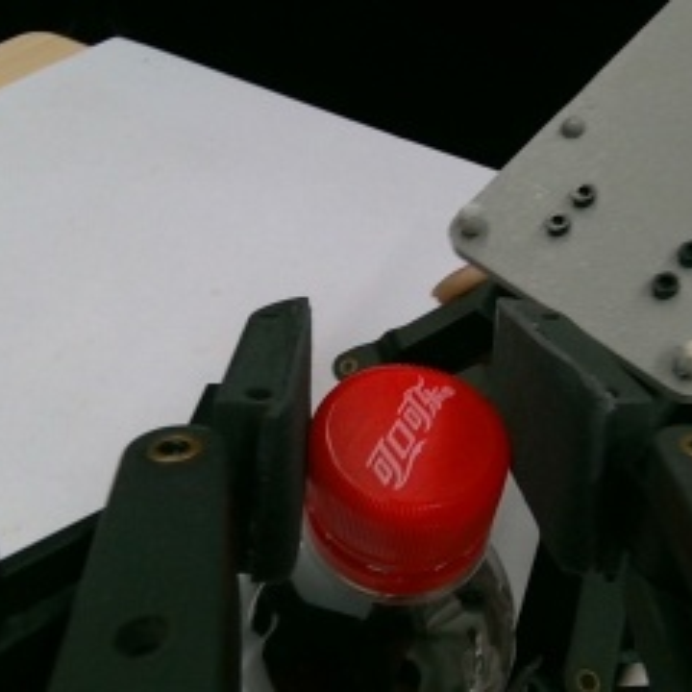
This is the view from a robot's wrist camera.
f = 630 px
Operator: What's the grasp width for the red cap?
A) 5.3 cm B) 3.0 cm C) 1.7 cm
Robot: B
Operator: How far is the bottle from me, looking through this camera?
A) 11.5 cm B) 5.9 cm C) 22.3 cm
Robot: A
